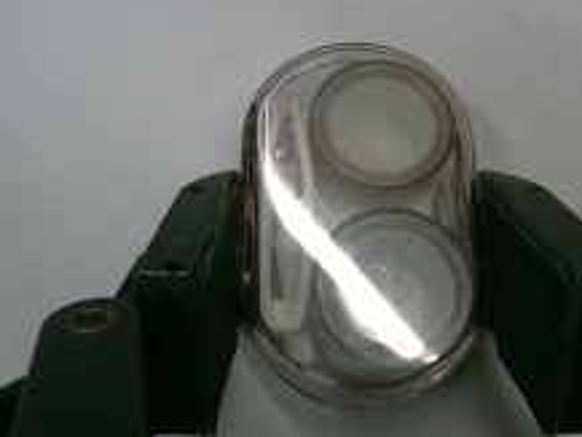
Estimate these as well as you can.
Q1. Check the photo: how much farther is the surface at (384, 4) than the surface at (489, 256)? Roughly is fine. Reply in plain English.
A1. Looks like 4 cm.

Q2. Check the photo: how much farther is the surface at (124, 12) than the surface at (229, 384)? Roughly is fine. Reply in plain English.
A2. Looks like 4 cm.

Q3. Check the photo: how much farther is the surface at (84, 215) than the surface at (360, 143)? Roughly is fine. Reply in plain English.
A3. Looks like 3 cm.

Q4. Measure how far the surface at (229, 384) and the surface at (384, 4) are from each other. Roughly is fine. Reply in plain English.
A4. I'd say 9 cm.

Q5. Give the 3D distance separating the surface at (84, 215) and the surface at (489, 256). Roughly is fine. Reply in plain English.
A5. I get 8 cm.

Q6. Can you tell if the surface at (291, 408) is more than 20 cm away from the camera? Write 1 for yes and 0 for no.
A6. 0

